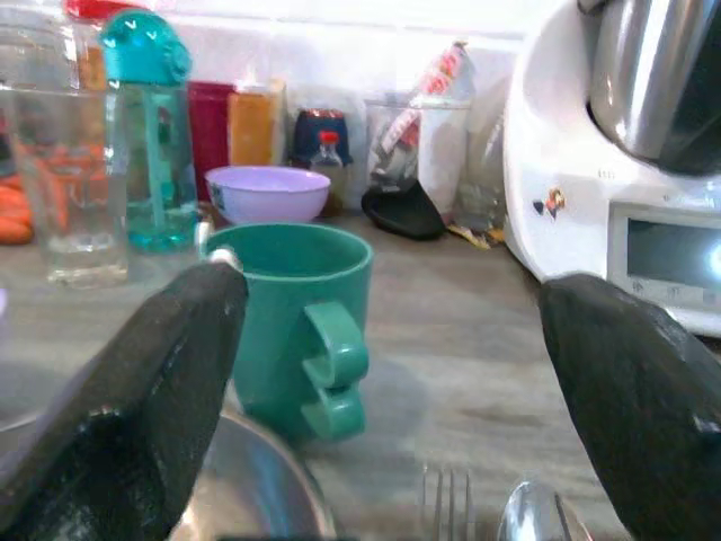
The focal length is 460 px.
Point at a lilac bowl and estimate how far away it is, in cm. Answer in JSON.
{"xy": [249, 194], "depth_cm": 46.1}
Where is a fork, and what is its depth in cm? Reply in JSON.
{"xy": [432, 473], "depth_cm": 20.8}
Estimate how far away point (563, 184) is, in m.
0.39
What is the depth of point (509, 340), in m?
0.33
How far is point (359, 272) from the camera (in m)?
0.20
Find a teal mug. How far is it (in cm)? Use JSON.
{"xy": [301, 360], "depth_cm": 19.1}
